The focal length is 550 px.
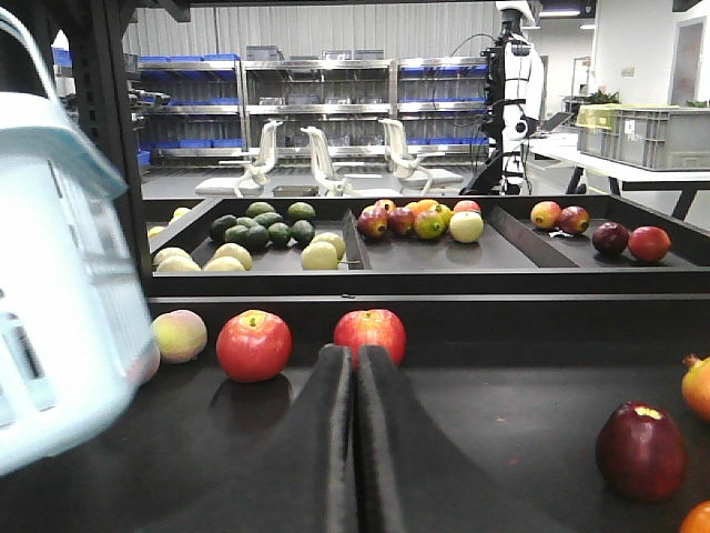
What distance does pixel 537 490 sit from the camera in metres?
0.534

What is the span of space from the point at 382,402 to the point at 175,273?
3.045ft

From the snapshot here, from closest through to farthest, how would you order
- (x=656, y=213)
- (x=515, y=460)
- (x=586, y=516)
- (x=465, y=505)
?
1. (x=465, y=505)
2. (x=586, y=516)
3. (x=515, y=460)
4. (x=656, y=213)

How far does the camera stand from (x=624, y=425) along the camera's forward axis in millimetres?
508

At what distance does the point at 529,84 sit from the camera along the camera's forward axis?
226.8cm

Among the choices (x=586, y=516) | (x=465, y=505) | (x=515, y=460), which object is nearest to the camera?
(x=465, y=505)

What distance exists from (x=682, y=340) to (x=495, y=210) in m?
0.793

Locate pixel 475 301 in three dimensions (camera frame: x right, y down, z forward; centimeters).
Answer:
(18.9, 7.7, 83.8)

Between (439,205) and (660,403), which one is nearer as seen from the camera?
(660,403)

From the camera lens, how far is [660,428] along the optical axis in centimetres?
49.6

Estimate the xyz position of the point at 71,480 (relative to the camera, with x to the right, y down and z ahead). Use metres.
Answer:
(-0.281, 0.230, 0.558)

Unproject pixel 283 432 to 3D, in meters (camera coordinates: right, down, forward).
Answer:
(-0.010, 0.027, 0.082)

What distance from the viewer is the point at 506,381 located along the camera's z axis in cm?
73.8

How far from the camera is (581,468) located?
0.564m

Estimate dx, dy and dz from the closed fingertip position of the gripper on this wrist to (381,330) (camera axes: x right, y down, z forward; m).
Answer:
(0.039, 0.075, 0.602)

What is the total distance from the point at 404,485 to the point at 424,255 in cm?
123.7

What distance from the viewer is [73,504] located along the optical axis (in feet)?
1.723

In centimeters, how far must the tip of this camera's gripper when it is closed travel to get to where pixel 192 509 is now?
6.2

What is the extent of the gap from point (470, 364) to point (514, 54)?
1.835 metres

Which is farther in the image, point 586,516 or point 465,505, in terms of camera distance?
point 586,516

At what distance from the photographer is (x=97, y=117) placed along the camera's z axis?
2.639 ft

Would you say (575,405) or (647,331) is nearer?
(575,405)

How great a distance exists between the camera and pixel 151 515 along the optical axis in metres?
0.511

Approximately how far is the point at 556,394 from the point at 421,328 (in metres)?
0.222

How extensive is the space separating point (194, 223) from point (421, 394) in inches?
33.65

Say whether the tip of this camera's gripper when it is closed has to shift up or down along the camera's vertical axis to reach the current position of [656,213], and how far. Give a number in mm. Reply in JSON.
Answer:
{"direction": "up", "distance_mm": 124}

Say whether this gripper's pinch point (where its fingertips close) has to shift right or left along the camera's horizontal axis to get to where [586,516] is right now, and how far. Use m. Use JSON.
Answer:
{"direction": "right", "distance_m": 0.211}
